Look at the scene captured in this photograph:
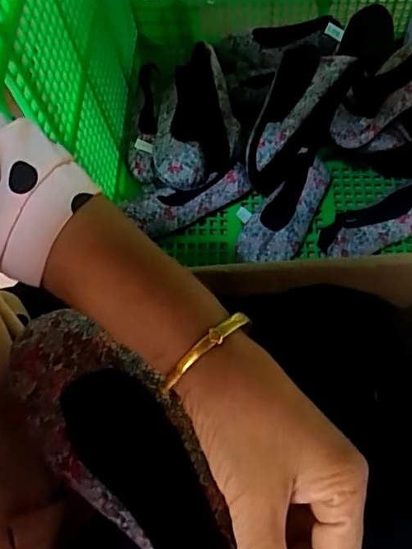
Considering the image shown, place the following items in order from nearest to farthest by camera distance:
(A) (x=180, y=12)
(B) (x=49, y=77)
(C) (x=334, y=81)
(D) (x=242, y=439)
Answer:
(D) (x=242, y=439)
(B) (x=49, y=77)
(C) (x=334, y=81)
(A) (x=180, y=12)

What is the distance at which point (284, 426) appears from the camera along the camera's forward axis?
0.213 meters

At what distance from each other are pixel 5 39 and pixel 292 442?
0.442 meters

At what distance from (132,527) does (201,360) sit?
0.409 ft

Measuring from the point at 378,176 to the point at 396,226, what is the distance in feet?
0.419

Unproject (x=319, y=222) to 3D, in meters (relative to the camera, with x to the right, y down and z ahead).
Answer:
(0.191, -0.087, 0.824)

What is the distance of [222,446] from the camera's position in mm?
214

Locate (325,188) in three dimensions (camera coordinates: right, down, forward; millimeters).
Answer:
(199, -142, 812)

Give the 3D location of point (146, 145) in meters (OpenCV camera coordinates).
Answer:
(-0.097, -0.214, 0.822)

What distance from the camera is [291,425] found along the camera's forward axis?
21.4cm

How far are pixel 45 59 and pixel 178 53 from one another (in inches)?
18.34

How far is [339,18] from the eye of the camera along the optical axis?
889mm

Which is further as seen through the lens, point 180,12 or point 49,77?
point 180,12

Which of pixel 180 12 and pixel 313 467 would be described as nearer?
pixel 313 467

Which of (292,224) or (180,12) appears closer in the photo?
(292,224)

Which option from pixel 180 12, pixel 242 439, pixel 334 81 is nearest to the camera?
pixel 242 439

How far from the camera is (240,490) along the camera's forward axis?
0.695ft

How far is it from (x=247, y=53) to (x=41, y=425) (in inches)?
31.00

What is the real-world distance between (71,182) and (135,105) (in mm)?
658

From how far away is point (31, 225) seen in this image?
0.879ft

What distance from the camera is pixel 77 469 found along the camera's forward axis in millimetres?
300

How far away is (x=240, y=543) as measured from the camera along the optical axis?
21.3 centimetres

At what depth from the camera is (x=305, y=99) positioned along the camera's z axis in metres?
0.750
